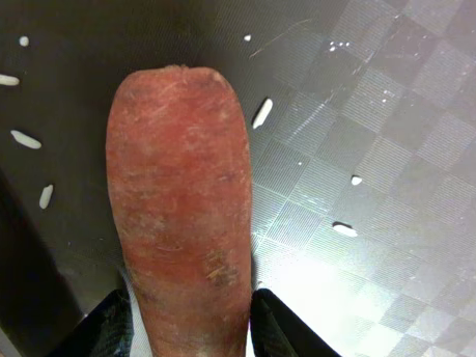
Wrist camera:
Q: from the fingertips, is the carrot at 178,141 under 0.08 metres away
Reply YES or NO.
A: YES
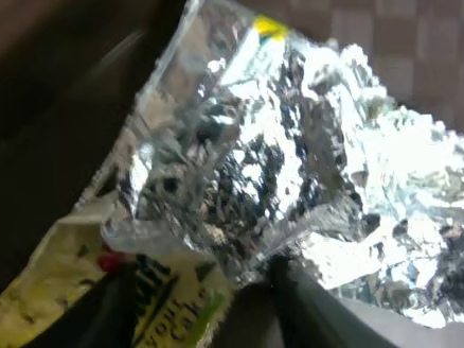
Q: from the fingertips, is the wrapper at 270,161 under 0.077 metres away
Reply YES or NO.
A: YES
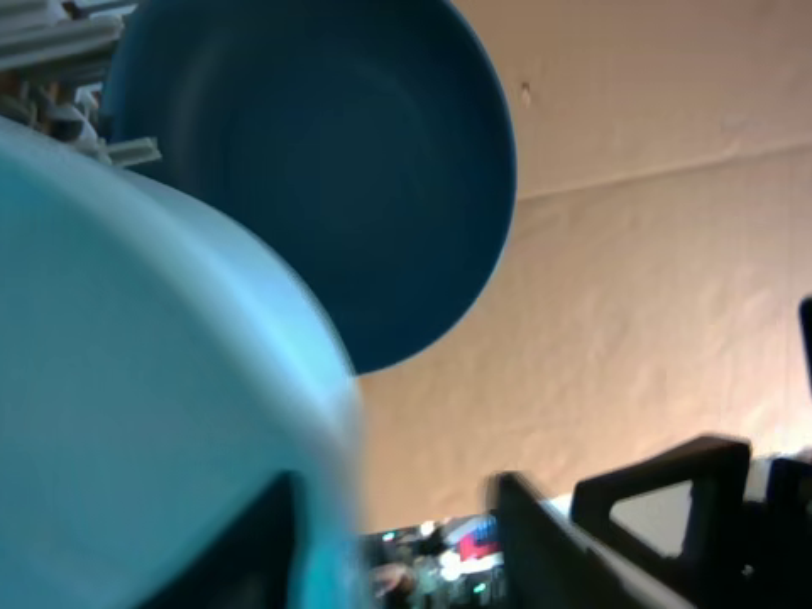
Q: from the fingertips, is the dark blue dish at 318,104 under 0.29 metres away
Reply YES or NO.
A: YES
